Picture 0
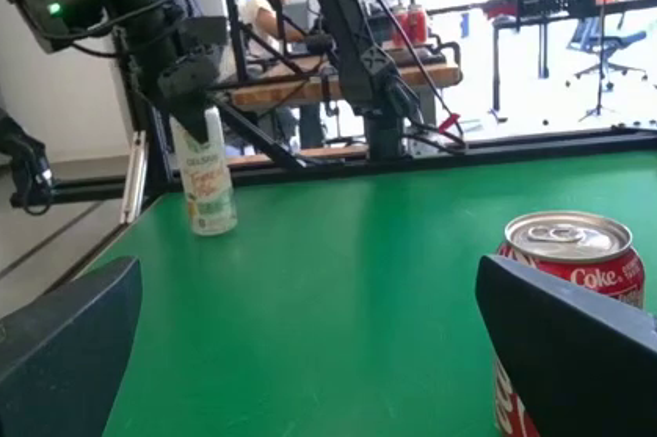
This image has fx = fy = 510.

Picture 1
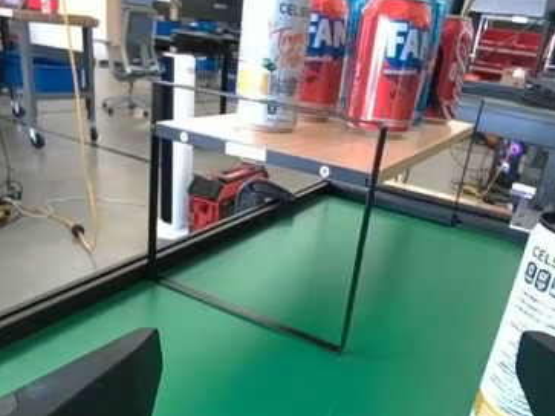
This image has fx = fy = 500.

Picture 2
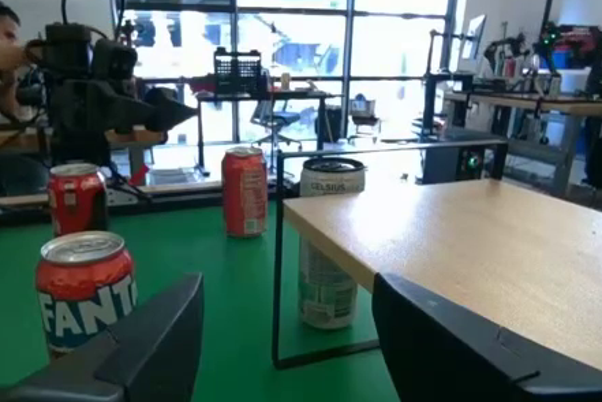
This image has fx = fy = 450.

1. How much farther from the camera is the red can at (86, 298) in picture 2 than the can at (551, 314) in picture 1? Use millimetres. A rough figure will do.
56 millimeters
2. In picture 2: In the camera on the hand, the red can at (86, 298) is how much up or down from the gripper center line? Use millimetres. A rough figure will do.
96 millimeters down
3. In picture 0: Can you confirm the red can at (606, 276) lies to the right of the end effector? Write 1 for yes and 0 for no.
1
